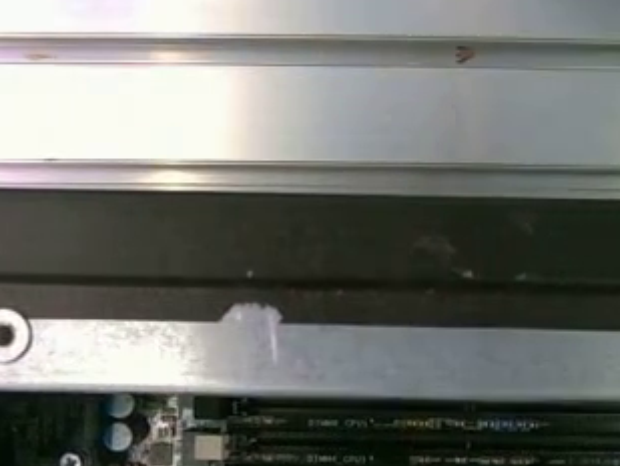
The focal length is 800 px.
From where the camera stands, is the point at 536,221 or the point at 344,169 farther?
the point at 344,169

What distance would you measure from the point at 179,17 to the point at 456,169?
0.100 meters

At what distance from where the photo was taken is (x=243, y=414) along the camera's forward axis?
0.211 meters

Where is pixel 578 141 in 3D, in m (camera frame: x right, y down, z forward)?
(0.086, -0.029, 0.251)

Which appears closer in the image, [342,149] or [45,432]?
[45,432]

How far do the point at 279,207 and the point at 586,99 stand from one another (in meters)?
0.204

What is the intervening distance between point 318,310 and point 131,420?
163 millimetres

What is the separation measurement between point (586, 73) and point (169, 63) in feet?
0.436

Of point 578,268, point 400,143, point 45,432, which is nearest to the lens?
point 578,268

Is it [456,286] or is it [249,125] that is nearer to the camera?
[456,286]

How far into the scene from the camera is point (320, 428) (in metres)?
0.216

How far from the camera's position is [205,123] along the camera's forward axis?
0.260m

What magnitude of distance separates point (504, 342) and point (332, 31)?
7.94 inches

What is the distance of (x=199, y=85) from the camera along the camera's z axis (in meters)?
0.261

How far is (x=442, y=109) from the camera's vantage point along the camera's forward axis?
0.255m

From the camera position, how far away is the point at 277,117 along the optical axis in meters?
0.259

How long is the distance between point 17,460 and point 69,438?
0.016 metres

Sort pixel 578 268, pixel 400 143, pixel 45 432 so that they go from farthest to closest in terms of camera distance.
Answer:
1. pixel 400 143
2. pixel 45 432
3. pixel 578 268

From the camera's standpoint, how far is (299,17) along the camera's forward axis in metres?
0.259

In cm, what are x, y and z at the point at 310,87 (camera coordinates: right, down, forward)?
(0.0, -4.6, 25.9)

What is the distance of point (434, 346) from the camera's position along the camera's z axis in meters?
0.072

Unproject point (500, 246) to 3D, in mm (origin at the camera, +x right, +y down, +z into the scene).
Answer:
(17, 1, 71)

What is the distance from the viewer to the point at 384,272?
0.072 metres
